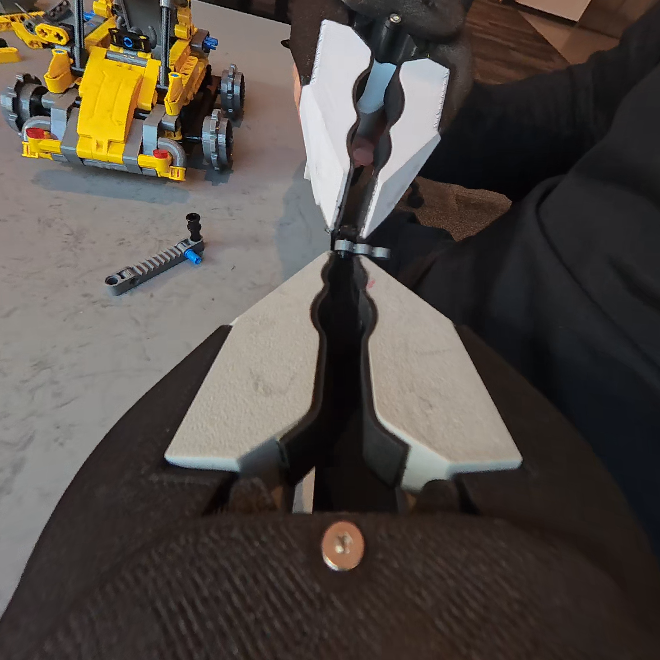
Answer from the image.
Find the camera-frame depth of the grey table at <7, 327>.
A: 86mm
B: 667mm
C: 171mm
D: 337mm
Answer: C
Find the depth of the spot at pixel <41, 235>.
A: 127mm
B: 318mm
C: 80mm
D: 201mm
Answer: D
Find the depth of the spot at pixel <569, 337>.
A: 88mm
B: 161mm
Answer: B
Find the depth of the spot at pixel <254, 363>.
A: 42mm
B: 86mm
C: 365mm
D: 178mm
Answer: B
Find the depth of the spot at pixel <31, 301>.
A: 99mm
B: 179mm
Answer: B
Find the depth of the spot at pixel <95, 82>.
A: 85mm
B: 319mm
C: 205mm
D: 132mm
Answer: C
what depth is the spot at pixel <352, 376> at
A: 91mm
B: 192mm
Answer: B
